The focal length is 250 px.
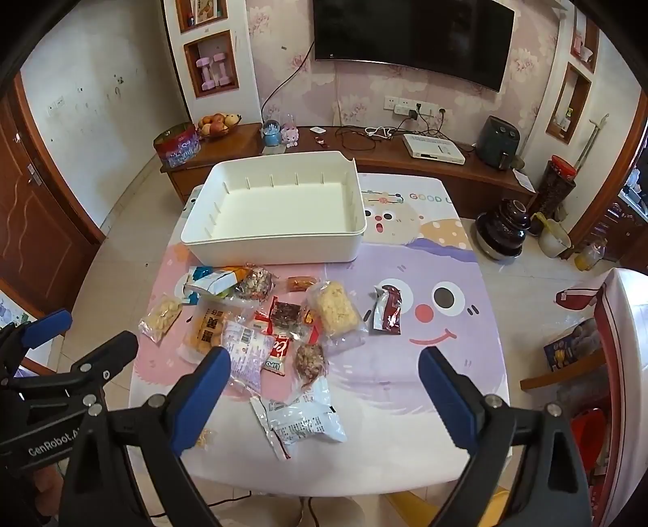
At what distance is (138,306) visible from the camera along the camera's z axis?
44.22 inches

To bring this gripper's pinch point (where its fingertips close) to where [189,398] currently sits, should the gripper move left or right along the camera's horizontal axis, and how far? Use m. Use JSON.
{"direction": "left", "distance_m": 0.050}

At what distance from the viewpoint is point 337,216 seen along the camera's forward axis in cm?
49.1

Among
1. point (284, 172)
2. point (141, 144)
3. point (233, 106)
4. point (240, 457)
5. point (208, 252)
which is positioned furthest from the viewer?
point (141, 144)

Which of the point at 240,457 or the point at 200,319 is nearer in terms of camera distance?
the point at 240,457

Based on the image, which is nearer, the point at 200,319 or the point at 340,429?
the point at 340,429

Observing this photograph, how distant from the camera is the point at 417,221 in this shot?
484 millimetres

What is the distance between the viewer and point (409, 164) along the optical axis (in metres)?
1.110

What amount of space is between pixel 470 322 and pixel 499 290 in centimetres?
104.9

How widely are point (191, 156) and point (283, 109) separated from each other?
0.629 metres

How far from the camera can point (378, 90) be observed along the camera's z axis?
1091 millimetres

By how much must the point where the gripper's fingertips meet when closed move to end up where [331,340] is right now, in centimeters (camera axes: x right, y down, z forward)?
(0.8, 4.8, 20.3)

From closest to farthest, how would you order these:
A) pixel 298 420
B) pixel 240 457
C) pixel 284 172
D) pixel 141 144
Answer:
pixel 298 420, pixel 240 457, pixel 284 172, pixel 141 144

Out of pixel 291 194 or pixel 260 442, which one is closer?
pixel 260 442

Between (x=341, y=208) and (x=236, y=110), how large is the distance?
117.1cm

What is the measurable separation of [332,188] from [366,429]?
0.480 metres

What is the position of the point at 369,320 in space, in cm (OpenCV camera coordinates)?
(6.8, 6.3, 37.7)

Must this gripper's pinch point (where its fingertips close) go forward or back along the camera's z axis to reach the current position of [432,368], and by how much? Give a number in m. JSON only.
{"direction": "back", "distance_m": 0.035}

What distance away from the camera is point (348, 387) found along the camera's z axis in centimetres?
32.4

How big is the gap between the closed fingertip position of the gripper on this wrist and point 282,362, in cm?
22.9

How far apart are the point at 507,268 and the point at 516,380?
2.189 feet

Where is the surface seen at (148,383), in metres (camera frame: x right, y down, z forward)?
(-0.304, 0.180, 0.320)

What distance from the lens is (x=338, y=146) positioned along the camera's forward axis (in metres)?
1.191

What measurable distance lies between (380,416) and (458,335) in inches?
7.09

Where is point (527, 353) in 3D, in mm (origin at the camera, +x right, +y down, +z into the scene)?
(1055, 387, 930)

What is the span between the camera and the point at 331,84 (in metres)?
1.082

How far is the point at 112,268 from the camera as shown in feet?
4.194
